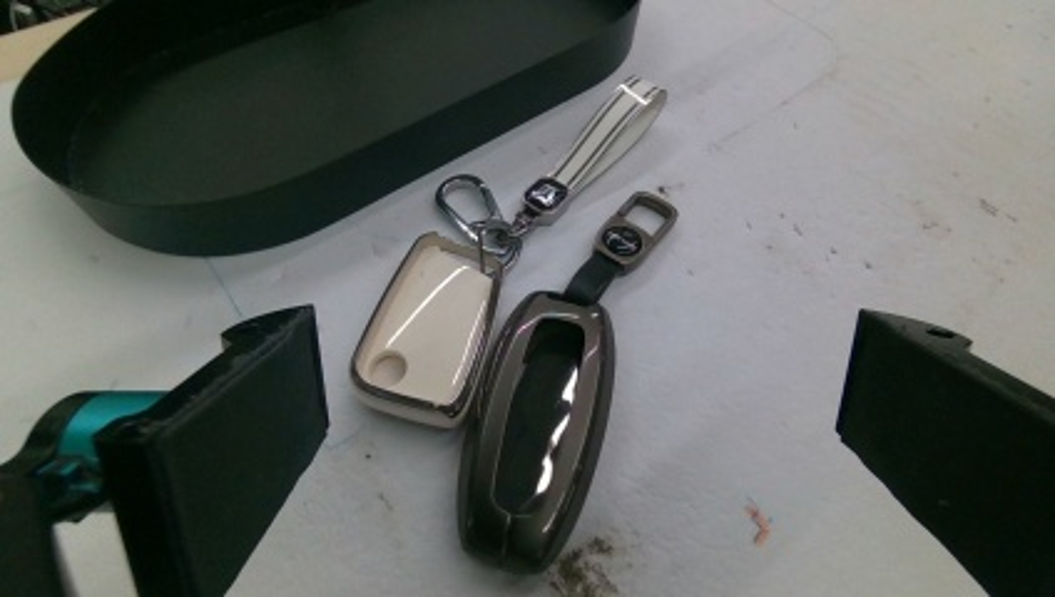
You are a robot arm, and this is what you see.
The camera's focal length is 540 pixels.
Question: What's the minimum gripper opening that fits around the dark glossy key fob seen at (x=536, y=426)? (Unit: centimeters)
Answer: 3.8 centimeters

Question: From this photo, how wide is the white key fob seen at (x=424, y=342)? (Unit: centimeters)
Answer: 3.8 centimeters

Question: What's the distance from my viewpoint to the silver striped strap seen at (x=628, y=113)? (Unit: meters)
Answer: 0.236 meters

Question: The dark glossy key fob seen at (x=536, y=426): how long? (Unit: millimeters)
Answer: 84 millimeters

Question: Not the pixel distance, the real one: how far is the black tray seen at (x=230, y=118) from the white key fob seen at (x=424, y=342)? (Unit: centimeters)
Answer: 16.1 centimeters

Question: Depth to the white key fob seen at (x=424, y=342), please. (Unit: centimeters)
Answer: 17.6 centimeters

